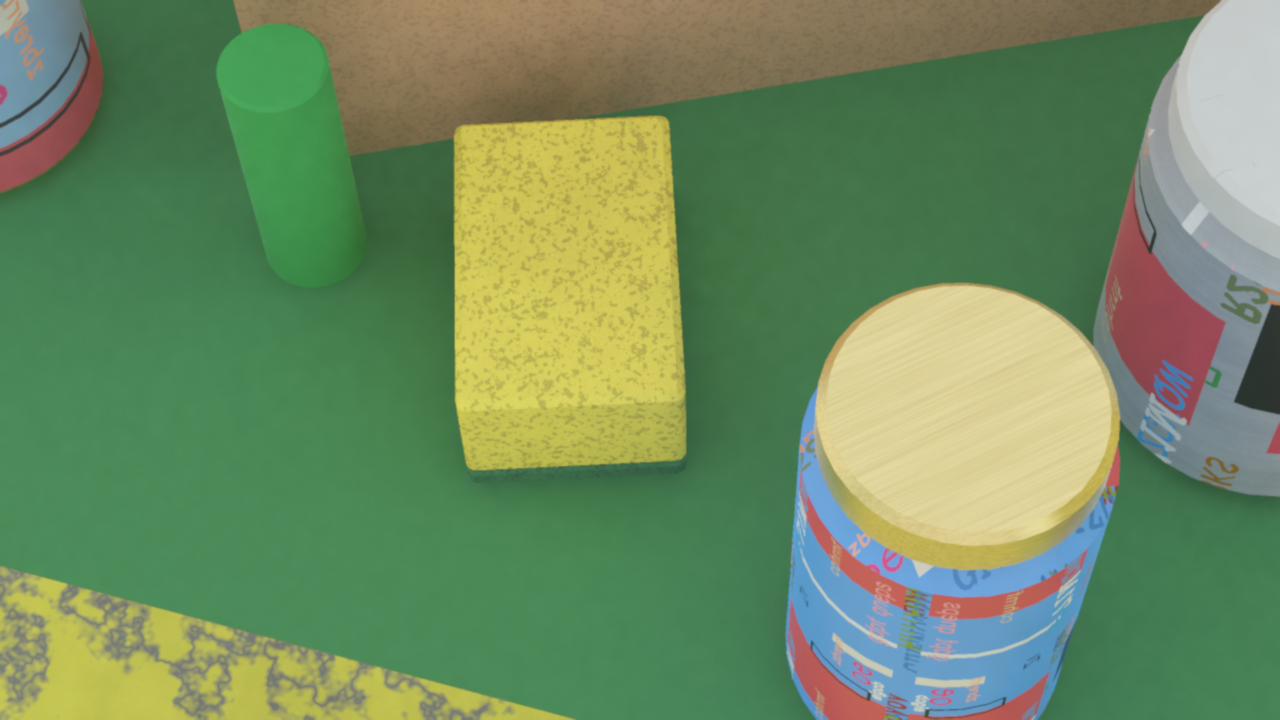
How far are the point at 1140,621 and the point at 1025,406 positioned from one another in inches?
5.09

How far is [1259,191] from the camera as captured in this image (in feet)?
1.700

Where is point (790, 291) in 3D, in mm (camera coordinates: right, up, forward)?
(40, 18, 645)

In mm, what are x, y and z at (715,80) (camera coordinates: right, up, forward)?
(21, 79, 673)

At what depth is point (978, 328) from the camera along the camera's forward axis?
19.48 inches

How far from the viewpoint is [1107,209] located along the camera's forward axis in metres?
0.656

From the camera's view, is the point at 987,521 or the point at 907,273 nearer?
the point at 987,521

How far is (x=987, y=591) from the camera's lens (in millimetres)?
485

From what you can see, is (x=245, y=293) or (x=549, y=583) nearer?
(x=549, y=583)

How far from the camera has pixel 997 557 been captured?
0.477 metres

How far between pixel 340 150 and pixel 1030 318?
7.84 inches

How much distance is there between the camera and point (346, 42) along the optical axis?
0.629 meters

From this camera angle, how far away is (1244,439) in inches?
22.92

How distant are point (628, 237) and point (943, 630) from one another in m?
0.153

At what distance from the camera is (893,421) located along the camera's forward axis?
48.4cm

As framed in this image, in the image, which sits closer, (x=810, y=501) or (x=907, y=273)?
(x=810, y=501)

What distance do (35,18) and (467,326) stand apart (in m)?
0.144

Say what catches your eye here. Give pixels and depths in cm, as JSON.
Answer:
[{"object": "jar", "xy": [948, 508], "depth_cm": 47.4}]
